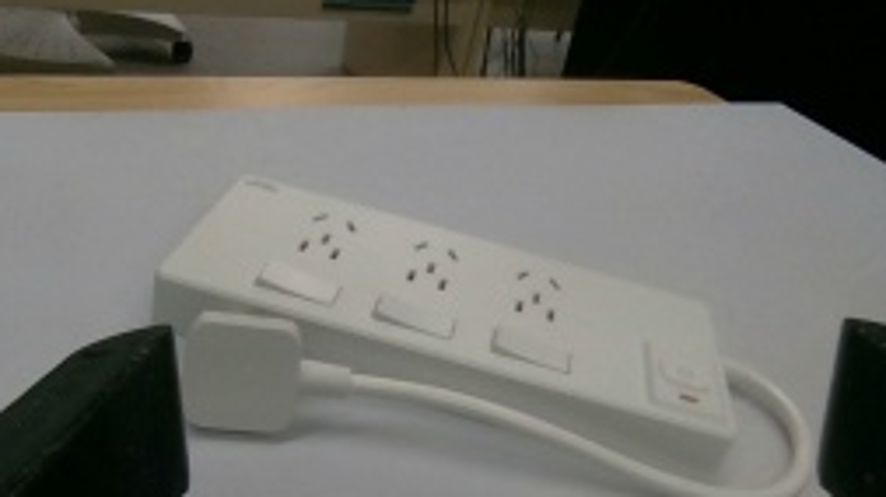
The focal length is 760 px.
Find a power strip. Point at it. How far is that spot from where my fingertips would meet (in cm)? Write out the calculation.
Where the fingertips would meet: pixel (485, 365), depth ≈ 11.4 cm
Power strip: pixel (421, 306), depth ≈ 28.3 cm
Forward = object depth - fingertip depth = 28.3 - 11.4 = 16.9 cm
Right of the fingertips ≈ -0.9 cm
Down from the fingertips ≈ -1.1 cm
Total distance = sqrt(forward^2 + right^2 + down^2) = sqrt(16.9^2 + (-0.9)^2 + (-1.1)^2) = 17.0 cm
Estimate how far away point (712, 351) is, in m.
0.302
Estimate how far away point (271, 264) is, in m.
0.281
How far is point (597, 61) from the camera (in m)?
1.567
